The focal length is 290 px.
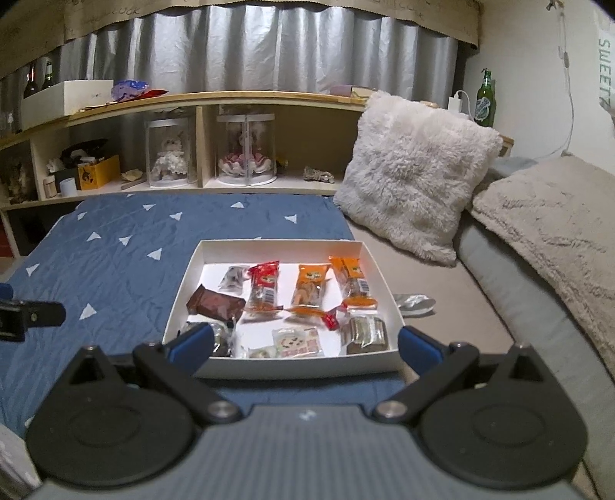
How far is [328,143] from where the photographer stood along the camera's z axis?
1.014 meters

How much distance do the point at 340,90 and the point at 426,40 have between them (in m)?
0.564

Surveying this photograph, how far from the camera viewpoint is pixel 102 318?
384 mm

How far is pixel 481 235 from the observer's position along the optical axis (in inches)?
22.53

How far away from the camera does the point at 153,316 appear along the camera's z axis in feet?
1.364

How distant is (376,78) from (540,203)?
2.728 feet

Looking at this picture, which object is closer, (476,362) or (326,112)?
(476,362)

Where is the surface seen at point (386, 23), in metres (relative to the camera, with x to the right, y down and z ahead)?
(0.311, -0.927, 0.793)

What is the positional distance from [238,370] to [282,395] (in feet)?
0.202

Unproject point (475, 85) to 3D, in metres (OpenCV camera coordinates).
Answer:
(0.745, -0.779, 0.924)

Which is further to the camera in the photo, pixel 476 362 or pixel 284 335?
pixel 284 335

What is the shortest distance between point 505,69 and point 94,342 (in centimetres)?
147.0

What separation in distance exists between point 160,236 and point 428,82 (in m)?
1.156

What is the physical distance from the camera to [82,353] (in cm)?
6.8

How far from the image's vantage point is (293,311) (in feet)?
1.417

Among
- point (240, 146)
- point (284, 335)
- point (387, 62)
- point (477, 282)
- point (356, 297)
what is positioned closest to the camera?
point (284, 335)

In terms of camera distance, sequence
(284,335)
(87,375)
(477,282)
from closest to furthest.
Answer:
(87,375) < (284,335) < (477,282)

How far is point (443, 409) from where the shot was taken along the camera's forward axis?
53 millimetres

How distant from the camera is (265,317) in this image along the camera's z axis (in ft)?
1.436

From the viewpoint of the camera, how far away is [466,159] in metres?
0.543

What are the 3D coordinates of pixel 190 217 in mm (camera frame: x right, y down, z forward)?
(-290, -109, 668)

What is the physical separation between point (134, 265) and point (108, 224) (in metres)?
0.212

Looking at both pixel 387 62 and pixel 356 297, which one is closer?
pixel 356 297
